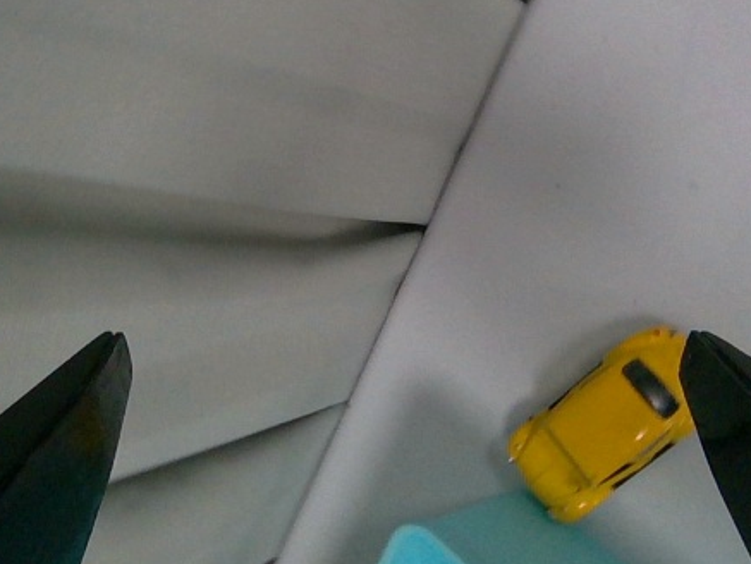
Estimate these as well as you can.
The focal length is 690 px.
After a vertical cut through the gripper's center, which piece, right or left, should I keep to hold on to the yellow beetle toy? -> right
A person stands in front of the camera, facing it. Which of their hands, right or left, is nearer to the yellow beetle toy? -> left
